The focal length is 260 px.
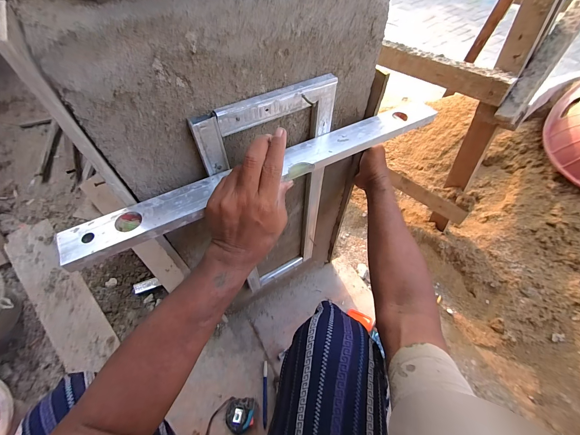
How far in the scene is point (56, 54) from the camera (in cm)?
20.7

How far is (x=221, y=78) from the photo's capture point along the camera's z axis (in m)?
0.287

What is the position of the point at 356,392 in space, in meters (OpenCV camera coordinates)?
(0.093, 0.246, 0.367)

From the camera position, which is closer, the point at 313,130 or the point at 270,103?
the point at 270,103

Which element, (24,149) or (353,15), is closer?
(353,15)

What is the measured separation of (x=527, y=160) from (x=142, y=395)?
3.873 ft

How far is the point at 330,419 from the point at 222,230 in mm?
299

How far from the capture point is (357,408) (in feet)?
1.191

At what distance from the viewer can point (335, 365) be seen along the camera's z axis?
1.230ft

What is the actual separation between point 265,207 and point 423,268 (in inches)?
11.13

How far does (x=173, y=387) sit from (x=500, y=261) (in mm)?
963

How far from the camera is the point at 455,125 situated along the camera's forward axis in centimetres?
102.1

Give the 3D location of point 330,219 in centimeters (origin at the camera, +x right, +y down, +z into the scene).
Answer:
(10.9, 0.6, 71.2)

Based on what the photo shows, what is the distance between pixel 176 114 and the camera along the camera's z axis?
28.9 cm

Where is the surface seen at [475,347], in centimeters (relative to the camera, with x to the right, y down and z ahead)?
(57.2, 40.1, 80.5)

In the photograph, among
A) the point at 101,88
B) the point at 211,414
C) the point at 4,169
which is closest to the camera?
the point at 101,88

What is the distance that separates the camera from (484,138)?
0.676 meters

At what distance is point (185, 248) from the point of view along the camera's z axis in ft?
1.499

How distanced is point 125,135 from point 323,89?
0.811ft

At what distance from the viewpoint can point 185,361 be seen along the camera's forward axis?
12.21 inches

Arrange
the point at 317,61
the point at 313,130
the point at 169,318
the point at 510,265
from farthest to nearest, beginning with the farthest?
the point at 510,265, the point at 313,130, the point at 317,61, the point at 169,318

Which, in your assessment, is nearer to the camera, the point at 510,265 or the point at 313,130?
the point at 313,130

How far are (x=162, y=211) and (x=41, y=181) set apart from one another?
3.642 feet
